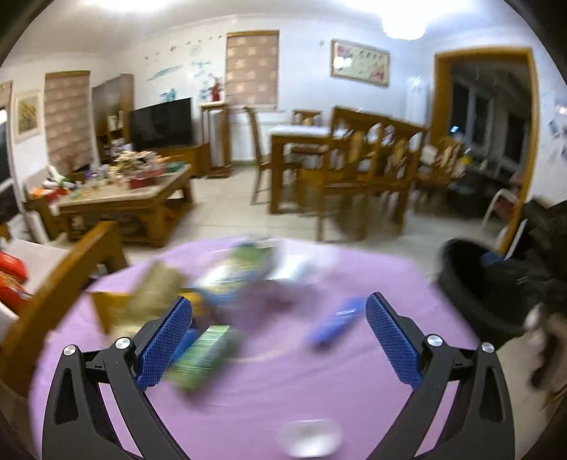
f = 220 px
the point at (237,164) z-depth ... 323.5 cm
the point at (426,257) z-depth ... 149.8 cm
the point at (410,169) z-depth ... 150.7 cm
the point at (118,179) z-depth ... 148.4 cm
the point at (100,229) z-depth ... 67.7 cm
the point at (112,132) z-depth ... 260.6 cm
